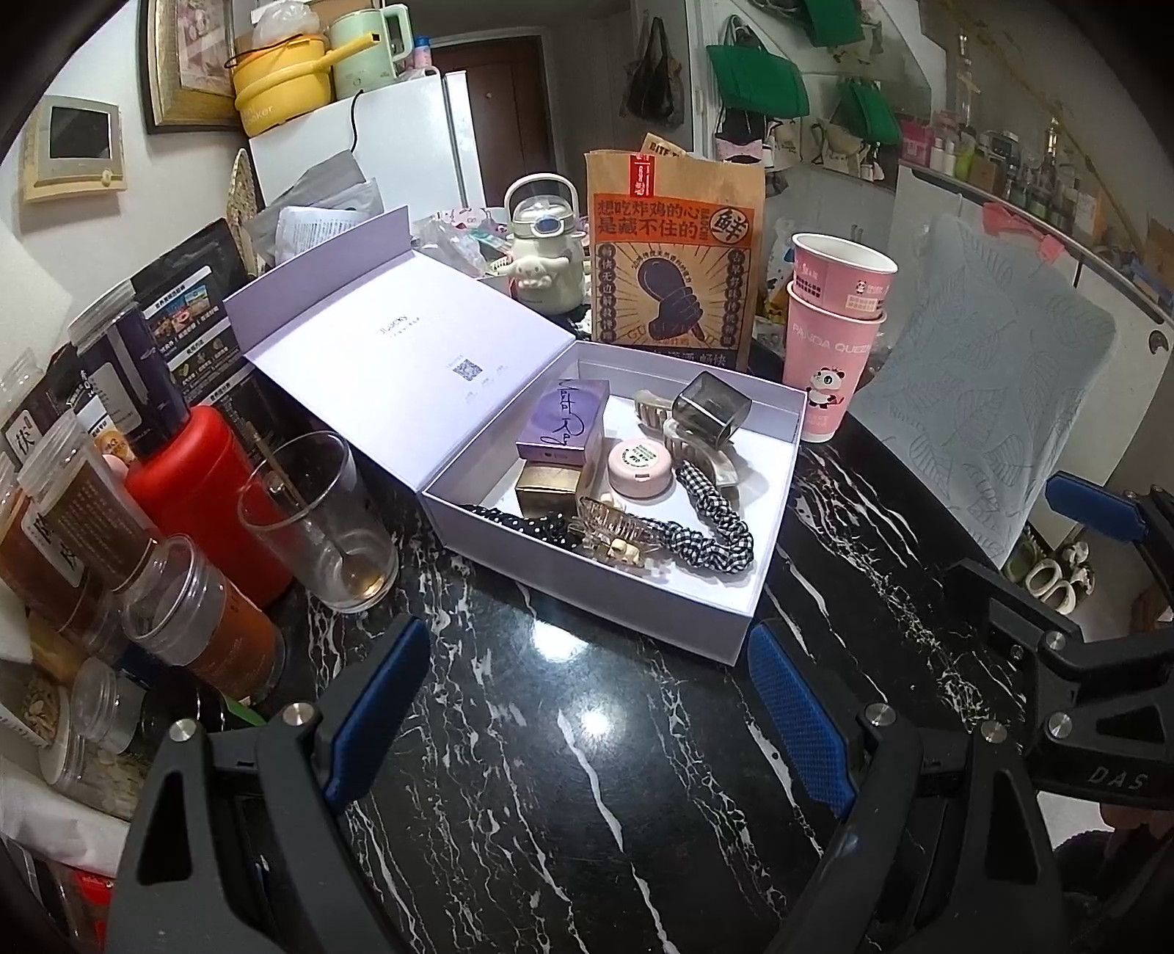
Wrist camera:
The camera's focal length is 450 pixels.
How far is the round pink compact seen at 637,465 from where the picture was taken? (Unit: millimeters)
It's 334 millimeters away.

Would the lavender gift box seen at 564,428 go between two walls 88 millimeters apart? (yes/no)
yes

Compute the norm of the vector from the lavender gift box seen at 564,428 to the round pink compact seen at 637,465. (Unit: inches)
It's about 2.4 inches.

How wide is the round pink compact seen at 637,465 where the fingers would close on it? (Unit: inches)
Maybe 1.9 inches.

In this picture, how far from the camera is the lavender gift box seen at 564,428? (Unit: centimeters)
Maybe 31.9 centimeters.

